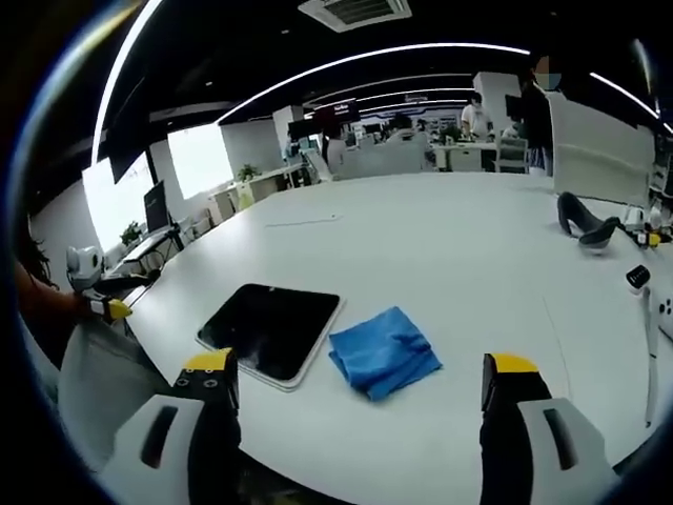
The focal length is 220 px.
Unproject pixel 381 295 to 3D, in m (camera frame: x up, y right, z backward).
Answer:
(-0.059, 0.050, -0.327)

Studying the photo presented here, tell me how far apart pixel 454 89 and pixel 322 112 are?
15.884 ft

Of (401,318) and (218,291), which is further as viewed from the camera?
(218,291)

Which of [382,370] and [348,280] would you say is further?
[348,280]

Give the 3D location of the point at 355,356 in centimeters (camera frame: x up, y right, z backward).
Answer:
(-10.7, 0.8, -22.1)

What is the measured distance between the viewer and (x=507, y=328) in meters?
0.213

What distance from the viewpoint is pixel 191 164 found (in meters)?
3.941

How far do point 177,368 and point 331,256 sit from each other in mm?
374

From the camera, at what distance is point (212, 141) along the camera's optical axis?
4293 millimetres

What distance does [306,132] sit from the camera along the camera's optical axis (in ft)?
11.901

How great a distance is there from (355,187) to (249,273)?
700 mm

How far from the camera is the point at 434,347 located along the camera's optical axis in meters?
0.226

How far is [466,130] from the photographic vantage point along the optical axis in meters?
3.109

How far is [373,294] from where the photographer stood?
0.332 m

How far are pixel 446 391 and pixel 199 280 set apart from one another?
60.0 cm

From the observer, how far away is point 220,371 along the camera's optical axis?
0.254 ft

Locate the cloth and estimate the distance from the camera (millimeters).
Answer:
(385, 351), 212 millimeters

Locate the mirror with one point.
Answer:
(270,329)
